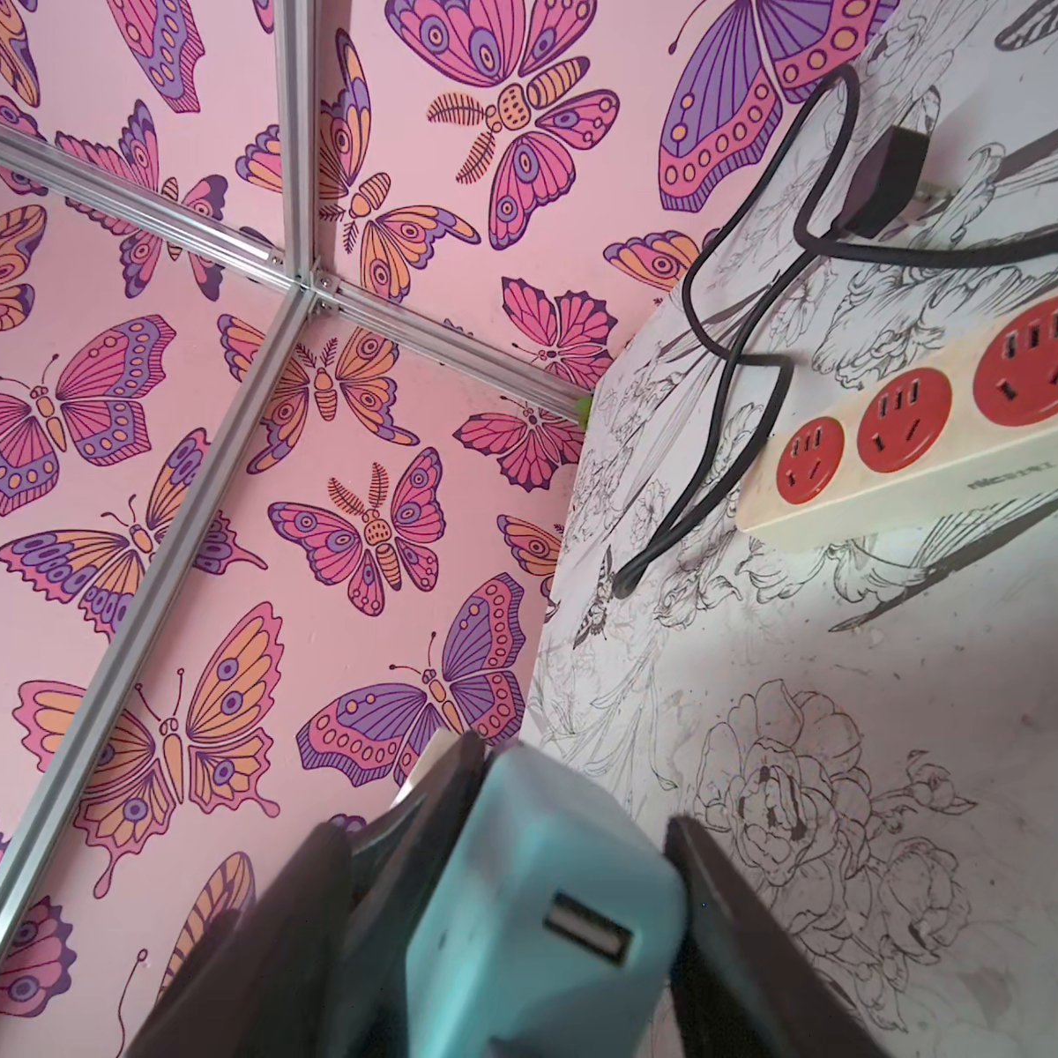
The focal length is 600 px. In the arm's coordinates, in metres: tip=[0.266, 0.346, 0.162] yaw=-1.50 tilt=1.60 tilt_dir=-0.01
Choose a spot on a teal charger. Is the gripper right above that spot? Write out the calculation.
Teal charger: at (544, 945)
Going straight down, the gripper lands at: (506, 858)
Offset right in the picture ≈ 0.007 m
Offset up in the picture ≈ -0.018 m
Picture right, in the arm's axes = (cos(yaw), sin(yaw)) = (cos(-1.50), sin(-1.50)) = (0.071, -0.997)
Picture up, in the arm's axes = (-sin(yaw), cos(yaw)) = (0.997, 0.071)
Move = offset right * picture right + offset up * picture up = 0.007 * (0.071, -0.997) + (-0.018) * (0.997, 0.071) = (-0.017, -0.008) m
Goal = tip + move = (0.266, 0.346) + (-0.017, -0.008) = (0.249, 0.338) m
Length of the move = sqrt((-0.017)^2 + (-0.008)^2) = 0.019 m
Lined up (within 0.02 m)? 0.019 < 0.02, so yes
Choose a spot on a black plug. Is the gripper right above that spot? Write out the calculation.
Black plug: at (890, 170)
Going straight down, the gripper lands at: (506, 858)
Offset right in the picture ≈ 0.172 m
Offset up in the picture ≈ 0.224 m
Picture right, in the arm's axes = (cos(yaw), sin(yaw)) = (cos(-1.50), sin(-1.50)) = (0.071, -0.997)
Picture up, in the arm's axes = (-sin(yaw), cos(yaw)) = (0.997, 0.071)
Move = offset right * picture right + offset up * picture up = 0.172 * (0.071, -0.997) + 0.224 * (0.997, 0.071) = (0.236, -0.156) m
Goal = tip + move = (0.266, 0.346) + (0.236, -0.156) = (0.502, 0.190) m
Length of the move = sqrt(0.236^2 + (-0.156)^2) = 0.283 m
Lined up (within 0.02 m)? 0.283 >= 0.02, so no
